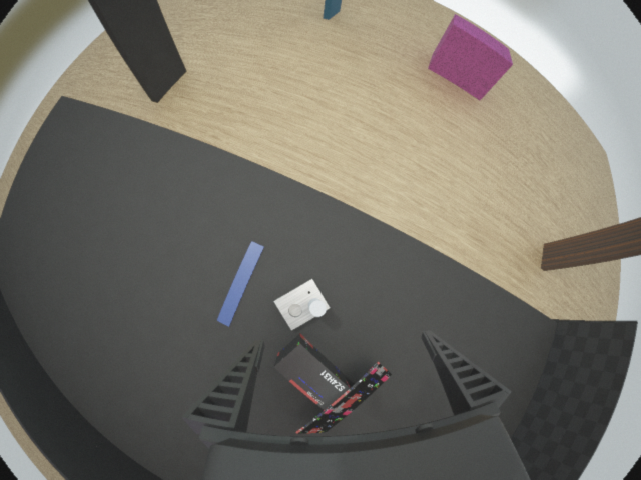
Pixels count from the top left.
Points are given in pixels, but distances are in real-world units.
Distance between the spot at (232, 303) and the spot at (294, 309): 10.0 cm
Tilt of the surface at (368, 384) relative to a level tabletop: 46 degrees
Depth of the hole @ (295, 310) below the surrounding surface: 1.4 cm
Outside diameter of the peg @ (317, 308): 2.1 cm
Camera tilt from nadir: 12 degrees
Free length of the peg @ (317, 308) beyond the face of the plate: 5.5 cm
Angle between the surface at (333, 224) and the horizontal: 0 degrees
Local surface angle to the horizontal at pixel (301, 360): 0 degrees
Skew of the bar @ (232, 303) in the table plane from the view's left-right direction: 67 degrees
